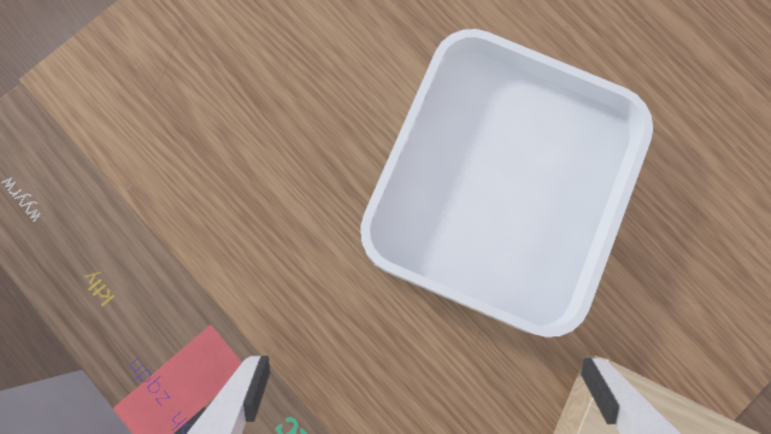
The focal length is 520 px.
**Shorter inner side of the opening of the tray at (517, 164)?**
10.5 cm

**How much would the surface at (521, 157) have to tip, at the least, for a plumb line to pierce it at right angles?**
0 degrees

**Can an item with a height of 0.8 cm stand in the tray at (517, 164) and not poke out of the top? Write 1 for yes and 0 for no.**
1

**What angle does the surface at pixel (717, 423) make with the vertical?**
90 degrees

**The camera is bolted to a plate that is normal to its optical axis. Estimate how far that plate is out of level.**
8 degrees

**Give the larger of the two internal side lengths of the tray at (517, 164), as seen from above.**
12.0 cm

